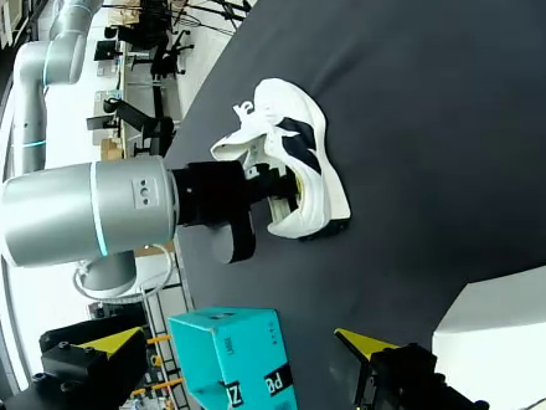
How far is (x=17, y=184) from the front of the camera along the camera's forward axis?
0.159 m

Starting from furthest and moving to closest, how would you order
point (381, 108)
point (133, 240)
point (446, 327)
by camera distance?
point (381, 108), point (133, 240), point (446, 327)

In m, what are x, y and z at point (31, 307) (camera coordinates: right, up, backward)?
(-2.793, -1.122, -1.898)

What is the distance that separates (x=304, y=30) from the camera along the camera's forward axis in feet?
1.344

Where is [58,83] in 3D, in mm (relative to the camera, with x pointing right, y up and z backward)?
(-489, 314, -420)

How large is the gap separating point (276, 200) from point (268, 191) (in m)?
0.092

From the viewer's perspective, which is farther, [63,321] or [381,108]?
[63,321]

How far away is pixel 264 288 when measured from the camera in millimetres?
570

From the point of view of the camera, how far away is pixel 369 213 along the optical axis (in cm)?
35.7

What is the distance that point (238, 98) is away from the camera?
0.600 m

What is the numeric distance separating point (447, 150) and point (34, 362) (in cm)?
376.8

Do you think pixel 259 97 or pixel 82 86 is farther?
pixel 82 86

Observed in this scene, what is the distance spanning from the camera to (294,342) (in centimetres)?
49.3

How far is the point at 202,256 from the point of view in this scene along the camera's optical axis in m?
0.847

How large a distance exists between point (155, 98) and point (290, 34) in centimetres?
419.2

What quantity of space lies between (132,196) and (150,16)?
428.9 cm

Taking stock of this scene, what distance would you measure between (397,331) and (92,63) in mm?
5164

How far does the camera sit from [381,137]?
331 millimetres

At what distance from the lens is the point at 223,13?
3.827 ft

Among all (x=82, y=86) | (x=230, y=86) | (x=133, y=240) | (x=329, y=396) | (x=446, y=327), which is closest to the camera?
(x=446, y=327)

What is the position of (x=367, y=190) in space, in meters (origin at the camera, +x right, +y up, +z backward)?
(0.135, 0.022, -0.356)

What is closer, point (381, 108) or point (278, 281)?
point (381, 108)

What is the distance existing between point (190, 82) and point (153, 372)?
11.218 feet
